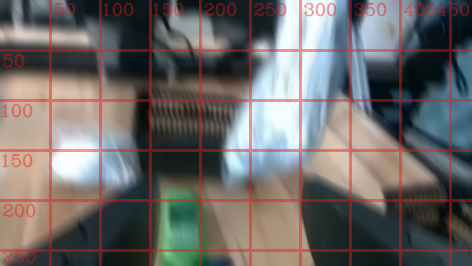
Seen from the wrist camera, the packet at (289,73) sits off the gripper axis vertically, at 1.2 inches up.
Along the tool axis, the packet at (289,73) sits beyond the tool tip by 1.3 inches.
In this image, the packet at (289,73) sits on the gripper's right.
